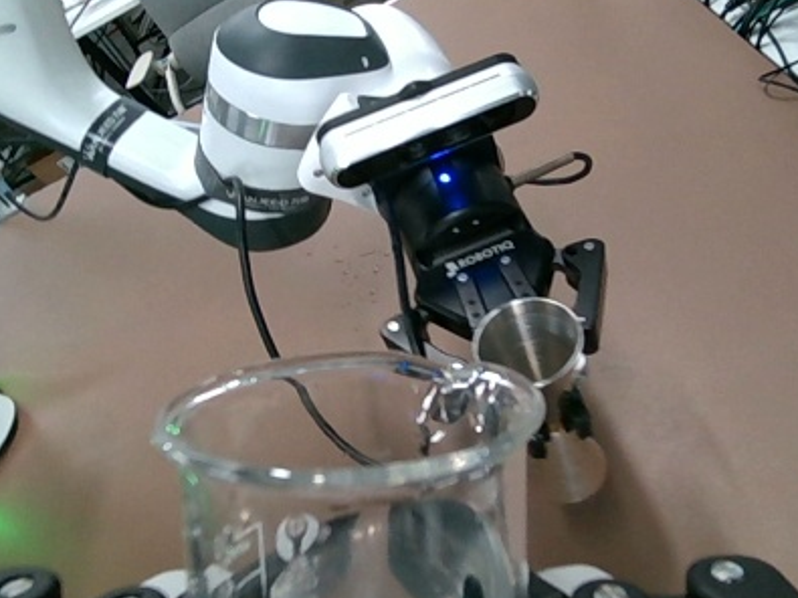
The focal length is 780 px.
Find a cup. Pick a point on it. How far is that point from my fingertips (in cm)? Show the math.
Where the fingertips would meet: pixel (389, 519), depth ≈ 16.4 cm
Cup: pixel (358, 576), depth ≈ 10.6 cm
Ahead = object depth - fingertip depth = 10.6 - 16.4 = -5.8 cm
Right of the fingertips ≈ 0.0 cm
Down from the fingertips ≈ -1.3 cm
Distance = √(ahead² + right² + down²) = √((-5.8)² + 0.0² + (-1.3)²) = 5.9 cm
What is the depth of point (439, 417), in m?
0.154
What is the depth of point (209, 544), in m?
0.109
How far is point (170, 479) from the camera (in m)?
0.753
